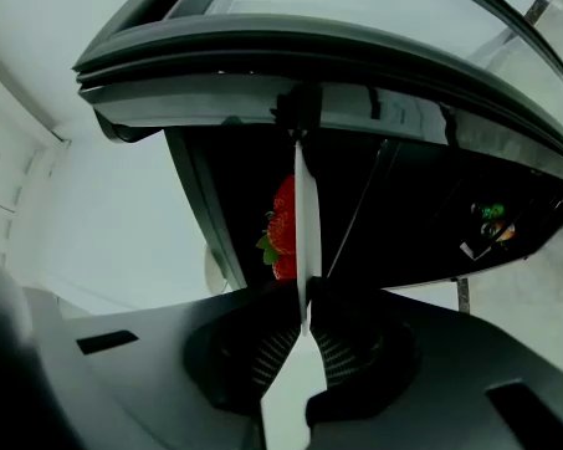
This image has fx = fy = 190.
- Tell me how far into the scene the spot at <184, 293> sits, measured from the camera.
A) 122cm
B) 78cm
- B
- Tell me how far into the scene the spot at <479, 281> sits, measured from the camera.
A) 65cm
B) 35cm
- A
- Tell me how far into the scene the spot at <143, 199> sits, measured from the camera.
A) 185cm
B) 393cm
C) 41cm
D) 88cm
- D
